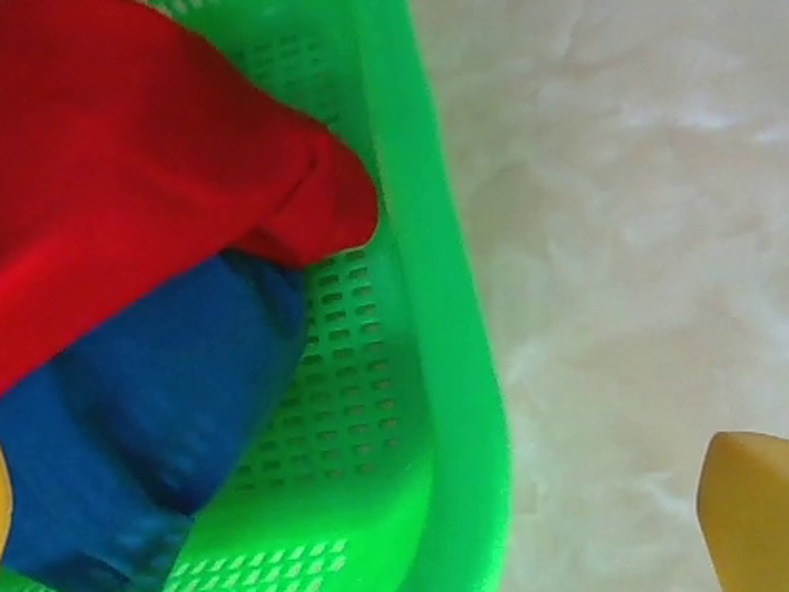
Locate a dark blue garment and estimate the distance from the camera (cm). [138, 409], 22.5 centimetres
